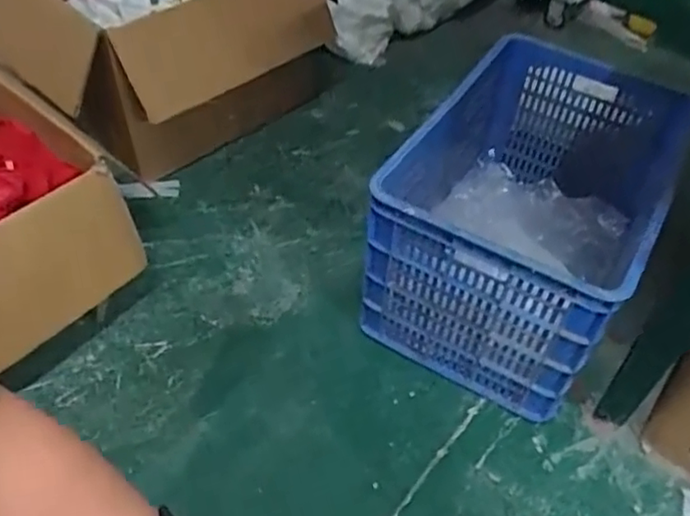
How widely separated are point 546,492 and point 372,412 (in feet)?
1.081

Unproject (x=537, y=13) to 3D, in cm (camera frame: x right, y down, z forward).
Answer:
(66.0, -83.7, 220.8)

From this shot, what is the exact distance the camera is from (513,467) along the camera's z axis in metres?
1.105

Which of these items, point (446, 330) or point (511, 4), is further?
point (511, 4)

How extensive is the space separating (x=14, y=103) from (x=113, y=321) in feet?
1.564

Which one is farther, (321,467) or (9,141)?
(9,141)

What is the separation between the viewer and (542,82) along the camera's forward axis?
1434 mm

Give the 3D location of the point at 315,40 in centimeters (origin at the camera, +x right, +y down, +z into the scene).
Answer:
(-7.1, -52.7, 157.6)

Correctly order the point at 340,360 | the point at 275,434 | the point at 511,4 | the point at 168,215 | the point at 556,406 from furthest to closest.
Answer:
the point at 511,4
the point at 168,215
the point at 340,360
the point at 556,406
the point at 275,434

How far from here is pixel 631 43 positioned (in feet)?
6.540

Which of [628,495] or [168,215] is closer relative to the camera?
[628,495]

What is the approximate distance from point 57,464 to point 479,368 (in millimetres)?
926

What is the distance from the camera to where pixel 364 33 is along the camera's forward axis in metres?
2.028

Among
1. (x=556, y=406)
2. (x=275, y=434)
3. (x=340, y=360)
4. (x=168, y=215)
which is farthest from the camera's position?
(x=168, y=215)

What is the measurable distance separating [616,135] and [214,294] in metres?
0.978

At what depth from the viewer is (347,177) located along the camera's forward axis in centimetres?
165.0

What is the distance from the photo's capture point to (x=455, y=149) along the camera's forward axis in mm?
1535

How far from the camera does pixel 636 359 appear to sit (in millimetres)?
1208

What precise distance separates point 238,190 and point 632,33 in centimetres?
134.4

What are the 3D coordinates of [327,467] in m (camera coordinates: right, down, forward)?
(-0.029, 0.358, 1.086)

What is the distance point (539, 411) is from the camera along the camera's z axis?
116.0 cm

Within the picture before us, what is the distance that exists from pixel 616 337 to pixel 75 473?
117.7cm

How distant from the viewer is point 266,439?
1.051 m
